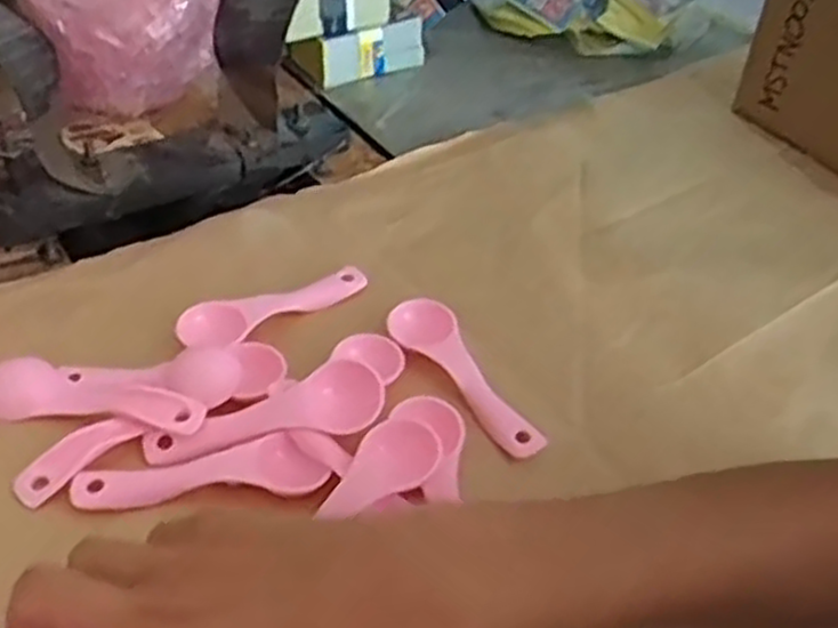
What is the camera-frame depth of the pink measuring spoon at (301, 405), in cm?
41.4
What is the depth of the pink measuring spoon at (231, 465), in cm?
39.7
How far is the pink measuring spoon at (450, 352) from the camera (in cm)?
45.3
